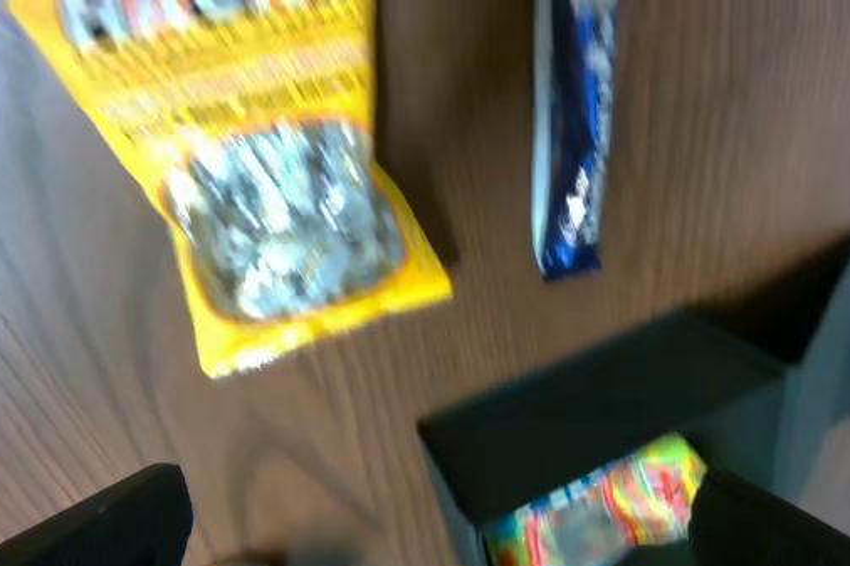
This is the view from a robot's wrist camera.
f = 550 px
1. What planar nudge makes the fingers point straight at the blue Oreo pack seen at [560, 165]? In cm, please.
right 5.7 centimeters, then up 1.9 centimeters
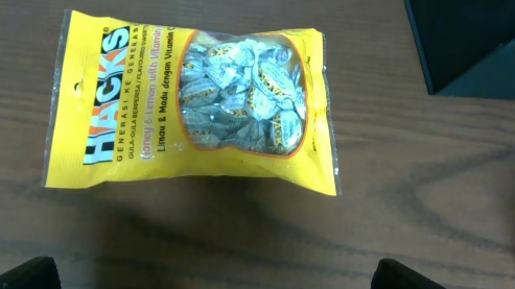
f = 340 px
2. What planar nudge makes the fingers point straight at the bag seen at [183, 102]? In cm, please.
left 1.5 centimeters, then up 1.6 centimeters
